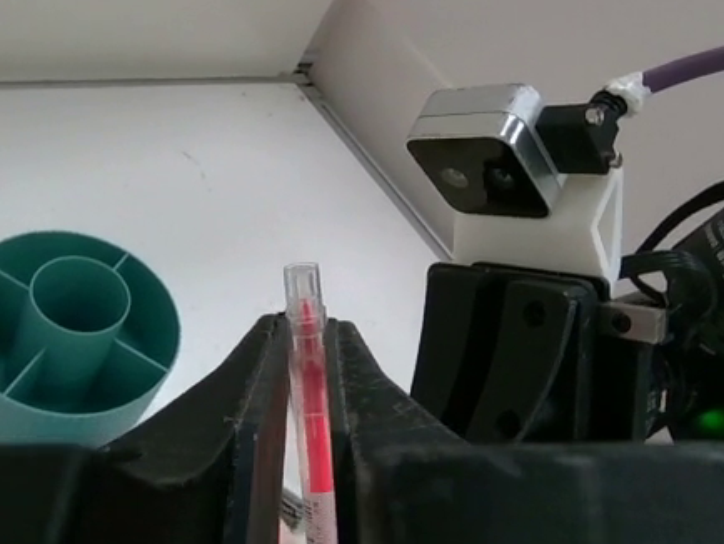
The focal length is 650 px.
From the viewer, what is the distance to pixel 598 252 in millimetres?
202

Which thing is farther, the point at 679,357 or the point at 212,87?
the point at 212,87

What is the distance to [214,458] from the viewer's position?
0.231 ft

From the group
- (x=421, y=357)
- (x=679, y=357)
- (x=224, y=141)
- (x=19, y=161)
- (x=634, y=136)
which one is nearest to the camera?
(x=421, y=357)

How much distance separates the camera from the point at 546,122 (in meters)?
0.196

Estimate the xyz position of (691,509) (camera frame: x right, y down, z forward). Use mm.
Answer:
(17, 12, 34)

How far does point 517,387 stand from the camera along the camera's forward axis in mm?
192

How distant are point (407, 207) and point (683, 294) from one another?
677 mm

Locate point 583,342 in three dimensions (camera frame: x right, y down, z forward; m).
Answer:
(0.065, 0.021, 0.195)

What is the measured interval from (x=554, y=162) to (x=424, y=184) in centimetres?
73.5

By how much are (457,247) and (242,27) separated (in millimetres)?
699

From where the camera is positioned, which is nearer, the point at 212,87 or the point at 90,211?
the point at 90,211

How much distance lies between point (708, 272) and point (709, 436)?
83 mm

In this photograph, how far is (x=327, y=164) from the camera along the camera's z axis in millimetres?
865

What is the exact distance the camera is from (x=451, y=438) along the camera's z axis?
3.31 inches

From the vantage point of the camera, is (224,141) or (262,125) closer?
(224,141)

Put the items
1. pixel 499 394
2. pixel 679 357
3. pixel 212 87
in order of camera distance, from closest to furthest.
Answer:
pixel 499 394, pixel 679 357, pixel 212 87

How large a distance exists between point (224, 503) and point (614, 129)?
0.168m

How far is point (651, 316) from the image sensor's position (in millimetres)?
192

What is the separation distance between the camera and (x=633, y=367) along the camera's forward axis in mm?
201

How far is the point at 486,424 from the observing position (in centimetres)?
19.4

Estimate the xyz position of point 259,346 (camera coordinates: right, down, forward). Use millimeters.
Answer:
(-19, 14, 121)

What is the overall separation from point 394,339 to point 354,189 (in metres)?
0.235
